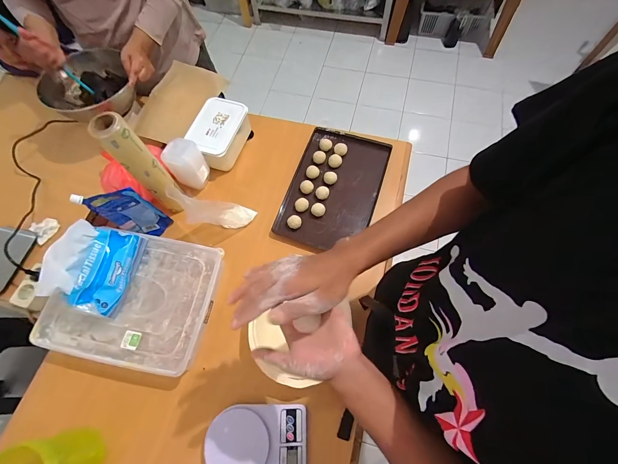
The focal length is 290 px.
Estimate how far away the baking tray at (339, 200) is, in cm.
82.3
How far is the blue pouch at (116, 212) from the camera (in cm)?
70.4
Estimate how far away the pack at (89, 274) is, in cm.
63.8
